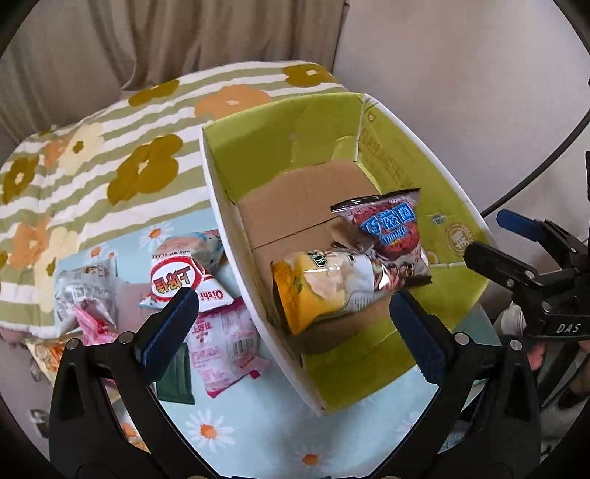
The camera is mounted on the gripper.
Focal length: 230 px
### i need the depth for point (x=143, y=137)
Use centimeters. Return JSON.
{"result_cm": 65.3}

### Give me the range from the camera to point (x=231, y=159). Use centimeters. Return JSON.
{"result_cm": 27.8}

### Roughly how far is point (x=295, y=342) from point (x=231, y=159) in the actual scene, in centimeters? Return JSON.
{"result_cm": 23.9}

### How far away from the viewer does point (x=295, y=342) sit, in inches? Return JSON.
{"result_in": 9.4}

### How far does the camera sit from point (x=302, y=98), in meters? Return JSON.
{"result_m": 0.279}

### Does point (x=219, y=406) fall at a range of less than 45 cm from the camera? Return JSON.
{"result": true}

